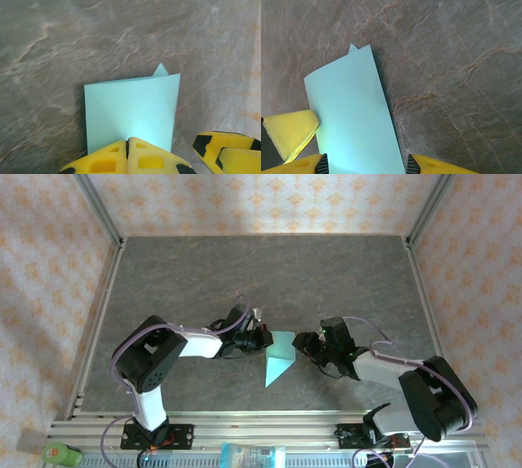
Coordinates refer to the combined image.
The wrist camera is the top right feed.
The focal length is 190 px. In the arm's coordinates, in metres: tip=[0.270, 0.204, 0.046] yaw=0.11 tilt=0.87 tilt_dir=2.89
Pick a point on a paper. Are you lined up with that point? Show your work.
Paper: at (351, 123)
Going straight down, the gripper lands at: (406, 144)
Gap right in the picture ≈ -0.043 m
Gap up in the picture ≈ 0.004 m
Picture right, in the arm's axes = (cos(yaw), sin(yaw)) = (cos(0.11), sin(0.11)) = (0.994, 0.110)
Picture up, in the arm's axes = (-sin(yaw), cos(yaw)) = (-0.110, 0.994)
Move = gap right × picture right + gap up × picture up = -0.043 × (0.994, 0.110) + 0.004 × (-0.110, 0.994) = (-0.043, -0.001) m
Goal = tip + move = (0.270, 0.204) + (-0.043, -0.001) = (0.227, 0.203) m
Distance to move = √((-0.043)² + (-0.001)²) = 0.043 m
Lined up (within 0.02 m)? 0.043 ≥ 0.02, so no
